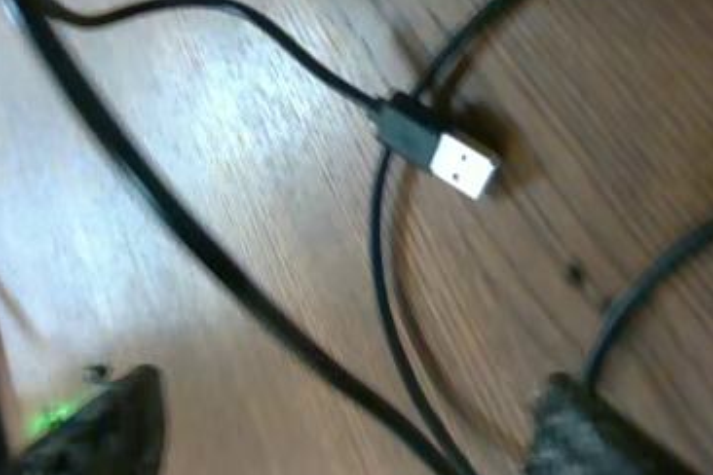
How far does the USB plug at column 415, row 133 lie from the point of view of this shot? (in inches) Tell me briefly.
The USB plug at column 415, row 133 has a depth from the camera of 5.9 inches.
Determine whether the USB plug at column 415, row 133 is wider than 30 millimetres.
no
